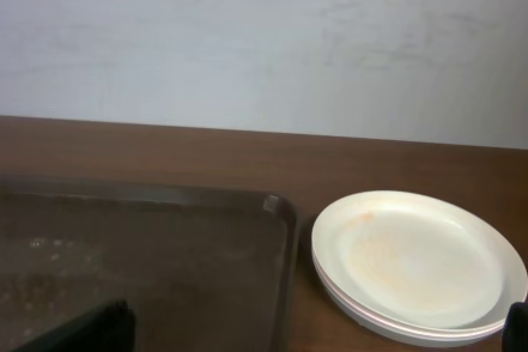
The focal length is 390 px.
(1) how far forward must the claw go to be level with the tray at pixel 54,246
No need to be exact.
Solution: approx. 226 mm
(2) Should the hand be moved left or right to match up with the tray at pixel 54,246?
Solution: left
